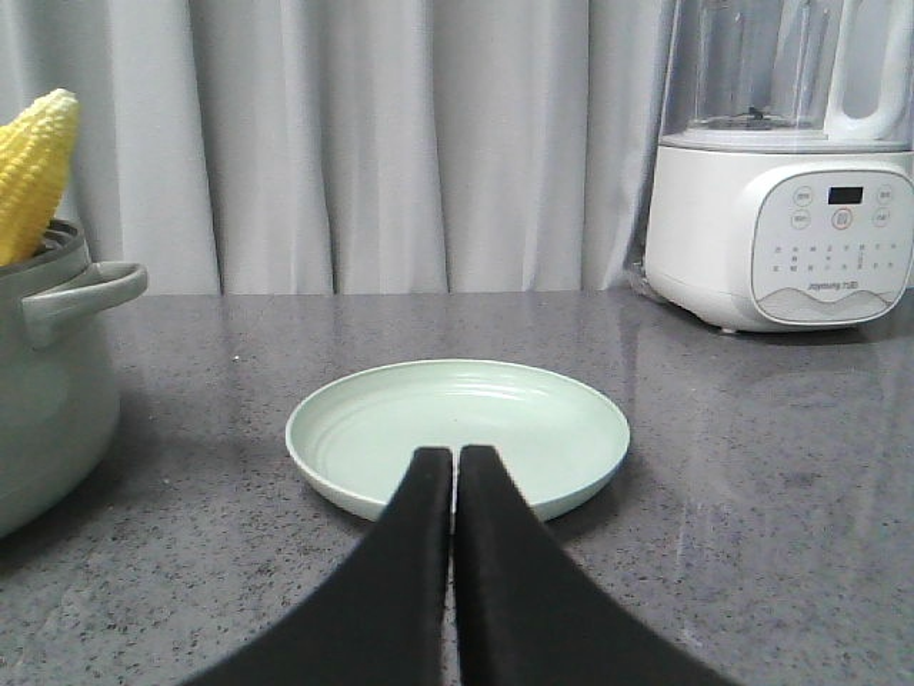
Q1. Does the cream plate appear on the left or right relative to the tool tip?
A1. right

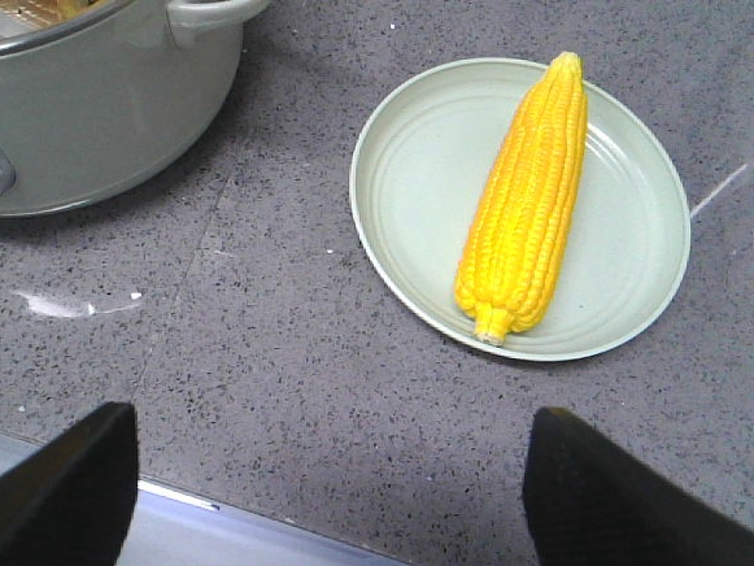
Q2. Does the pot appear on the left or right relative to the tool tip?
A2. left

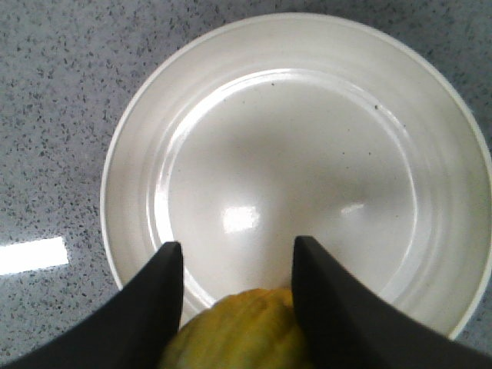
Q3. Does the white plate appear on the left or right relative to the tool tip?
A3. right

